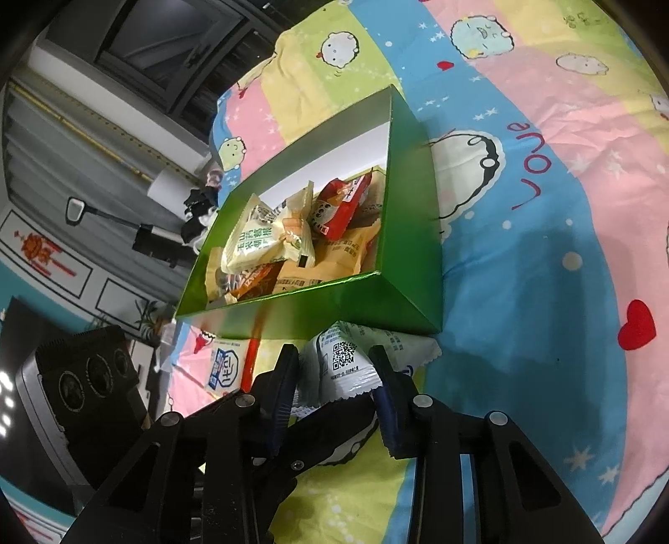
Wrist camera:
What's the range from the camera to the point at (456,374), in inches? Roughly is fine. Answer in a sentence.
The point at (456,374) is at a depth of 5 in.
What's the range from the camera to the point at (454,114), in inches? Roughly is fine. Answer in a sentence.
The point at (454,114) is at a depth of 8 in.
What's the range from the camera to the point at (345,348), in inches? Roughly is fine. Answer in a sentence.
The point at (345,348) is at a depth of 4 in.
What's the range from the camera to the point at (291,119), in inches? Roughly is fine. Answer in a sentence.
The point at (291,119) is at a depth of 16 in.
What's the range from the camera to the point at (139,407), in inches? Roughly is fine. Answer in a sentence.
The point at (139,407) is at a depth of 4 in.
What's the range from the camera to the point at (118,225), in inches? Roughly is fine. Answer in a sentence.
The point at (118,225) is at a depth of 50 in.
